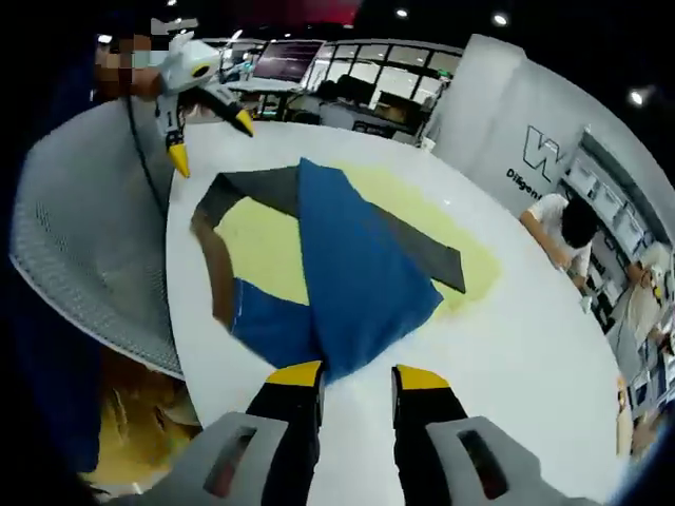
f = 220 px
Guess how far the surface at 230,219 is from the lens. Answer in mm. 225
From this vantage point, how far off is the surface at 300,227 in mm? 253
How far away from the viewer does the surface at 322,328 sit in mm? 167
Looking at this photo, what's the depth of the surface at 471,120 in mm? 1913
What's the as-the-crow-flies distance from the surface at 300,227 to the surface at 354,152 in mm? 422
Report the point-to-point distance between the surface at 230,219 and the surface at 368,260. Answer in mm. 165
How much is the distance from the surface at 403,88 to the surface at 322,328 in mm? 4326
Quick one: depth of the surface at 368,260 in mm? 245
